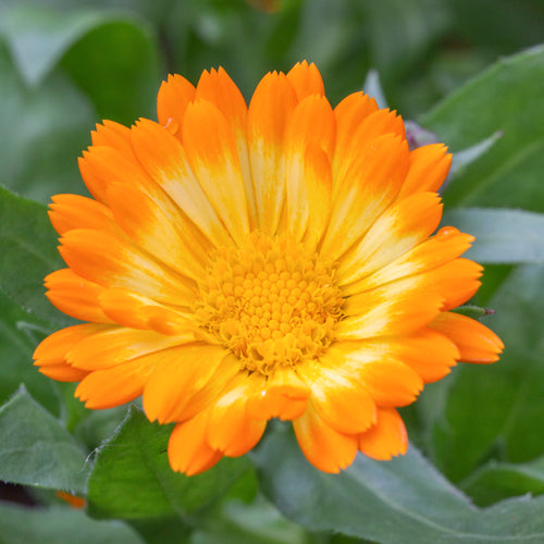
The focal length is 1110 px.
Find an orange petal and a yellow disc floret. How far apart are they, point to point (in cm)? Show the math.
Orange petal: pixel (269, 146), depth ≈ 14.2 cm
Yellow disc floret: pixel (270, 303), depth ≈ 14.7 cm
Difference across the image ≈ 2.0 cm
Depth difference = 14.7 − 14.2 = 0.5 cm
Distance = √(difference across the image² + depth difference²) = √(2.0² + 0.5²) = 2.1 cm
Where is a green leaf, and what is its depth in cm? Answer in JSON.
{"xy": [151, 476], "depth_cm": 13.9}
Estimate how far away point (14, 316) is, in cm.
16.5
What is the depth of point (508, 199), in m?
0.184
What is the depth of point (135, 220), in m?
0.134
